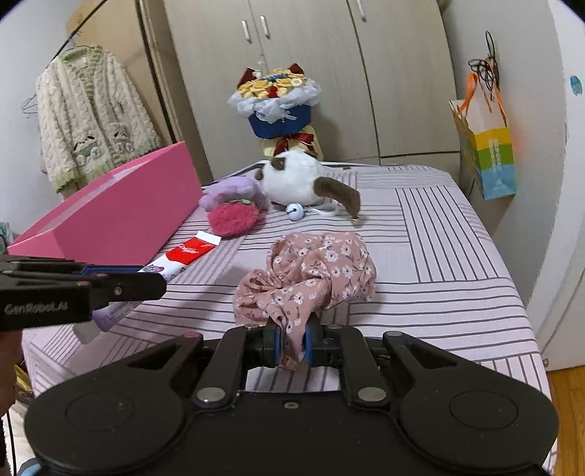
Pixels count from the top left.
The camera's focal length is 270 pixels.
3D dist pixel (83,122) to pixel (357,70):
109.6 centimetres
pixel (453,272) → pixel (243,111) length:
72.6 centimetres
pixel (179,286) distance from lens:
26.2 centimetres
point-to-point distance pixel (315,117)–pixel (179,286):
89.7 centimetres
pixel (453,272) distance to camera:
19.5 centimetres
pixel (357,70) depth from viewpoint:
80.7 centimetres
